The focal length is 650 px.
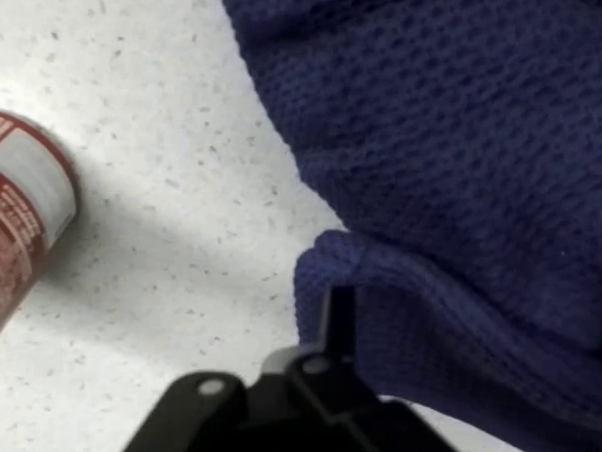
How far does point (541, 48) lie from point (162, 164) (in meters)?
0.127

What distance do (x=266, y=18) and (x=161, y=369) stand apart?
164 millimetres

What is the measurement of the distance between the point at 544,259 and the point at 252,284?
12.0 centimetres

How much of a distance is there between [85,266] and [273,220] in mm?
75

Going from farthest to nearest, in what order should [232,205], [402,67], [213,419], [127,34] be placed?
[232,205] > [127,34] > [402,67] > [213,419]

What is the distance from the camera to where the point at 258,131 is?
0.216 m

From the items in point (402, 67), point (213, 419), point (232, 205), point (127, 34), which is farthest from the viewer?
point (232, 205)

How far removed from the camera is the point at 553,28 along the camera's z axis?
0.530 feet

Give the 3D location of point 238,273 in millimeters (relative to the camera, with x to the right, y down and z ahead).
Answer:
(-23, 18, 247)

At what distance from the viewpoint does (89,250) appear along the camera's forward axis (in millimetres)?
247

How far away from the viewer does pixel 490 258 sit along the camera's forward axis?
16.8 centimetres

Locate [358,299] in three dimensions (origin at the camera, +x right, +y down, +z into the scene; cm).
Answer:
(1.6, 2.0, 17.6)

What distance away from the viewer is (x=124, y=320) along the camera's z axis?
0.263 metres

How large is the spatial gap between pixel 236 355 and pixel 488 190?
0.143m

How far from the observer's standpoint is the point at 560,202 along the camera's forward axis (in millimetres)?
157

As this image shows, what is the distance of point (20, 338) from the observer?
0.272m

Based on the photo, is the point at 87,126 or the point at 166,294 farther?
the point at 166,294

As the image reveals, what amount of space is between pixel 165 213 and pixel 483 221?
11.8cm

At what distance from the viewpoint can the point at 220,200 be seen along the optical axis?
0.758 ft

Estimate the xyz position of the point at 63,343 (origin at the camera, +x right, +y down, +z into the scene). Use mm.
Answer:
(-96, 48, 272)

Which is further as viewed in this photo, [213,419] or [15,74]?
[15,74]

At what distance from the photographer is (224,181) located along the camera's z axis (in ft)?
0.745

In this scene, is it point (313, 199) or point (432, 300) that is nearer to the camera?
point (432, 300)
